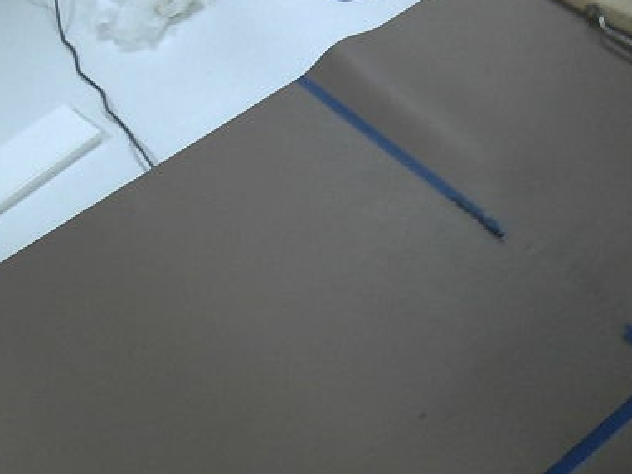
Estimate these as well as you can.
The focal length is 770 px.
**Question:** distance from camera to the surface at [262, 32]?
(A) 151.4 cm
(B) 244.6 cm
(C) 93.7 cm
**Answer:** (C)

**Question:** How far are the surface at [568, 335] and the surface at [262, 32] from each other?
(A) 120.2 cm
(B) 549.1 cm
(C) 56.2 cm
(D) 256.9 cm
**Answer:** (C)

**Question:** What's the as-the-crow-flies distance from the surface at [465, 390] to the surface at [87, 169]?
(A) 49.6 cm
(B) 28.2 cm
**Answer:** (A)

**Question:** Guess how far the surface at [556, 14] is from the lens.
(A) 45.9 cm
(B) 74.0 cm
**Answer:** (B)

